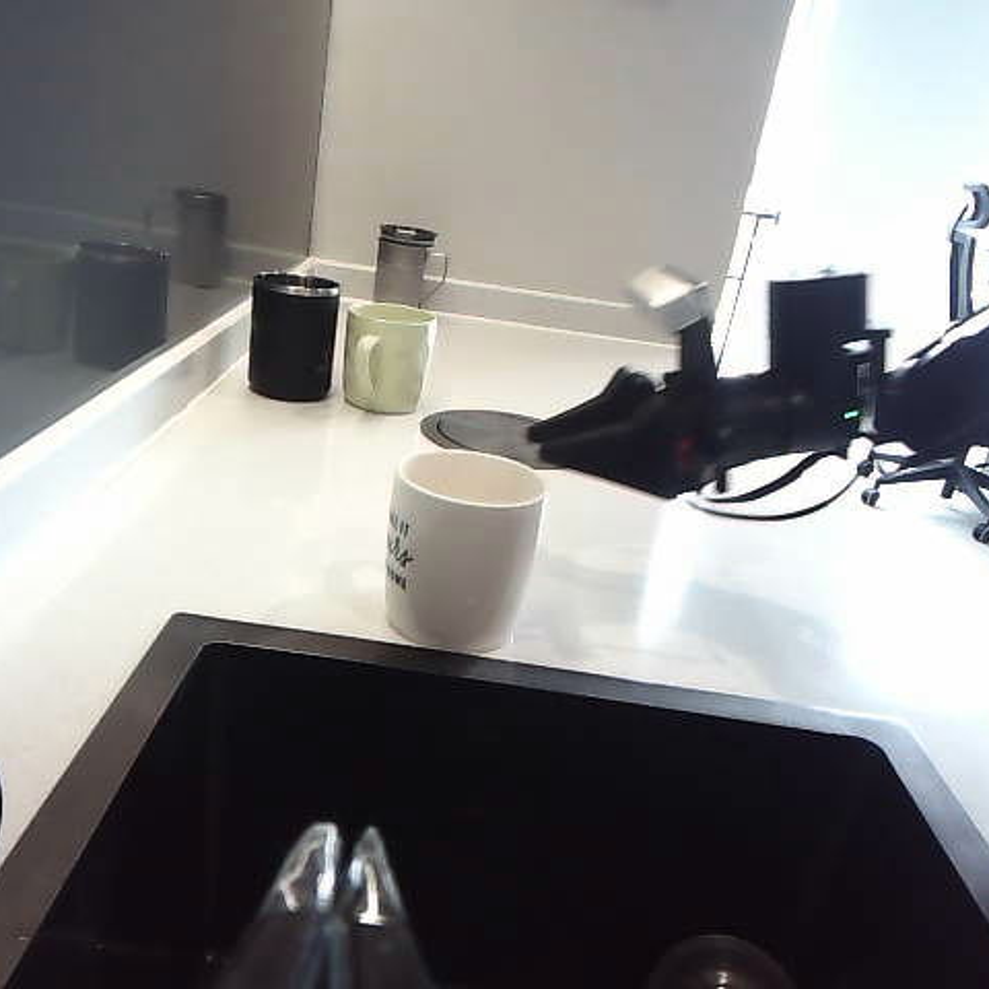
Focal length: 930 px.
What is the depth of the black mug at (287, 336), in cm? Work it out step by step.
Actual span ≈ 8.0 cm
Edge pixels: (250, 333), (334, 341)
Span in the image = √((334 - 250)² + (341 - 333)²) = 84 px
Depth = focal length · actual span / span in the image = 930 · 8.0 / 84 = 88.6 cm
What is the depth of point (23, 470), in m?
0.55
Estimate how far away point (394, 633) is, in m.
0.53
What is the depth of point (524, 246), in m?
1.36
